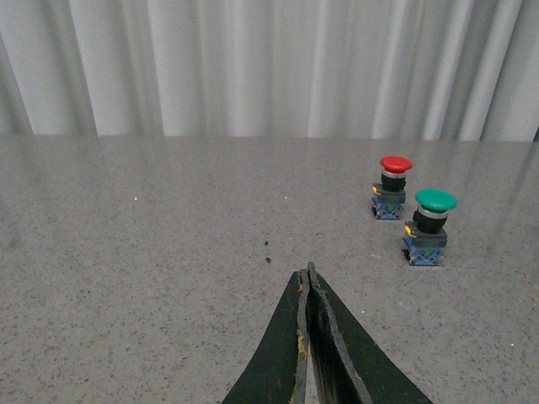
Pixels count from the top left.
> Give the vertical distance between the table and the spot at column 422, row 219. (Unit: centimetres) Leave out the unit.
5.2
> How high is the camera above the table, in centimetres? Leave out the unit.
22.2
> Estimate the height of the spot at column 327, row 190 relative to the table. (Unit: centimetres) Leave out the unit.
0.0
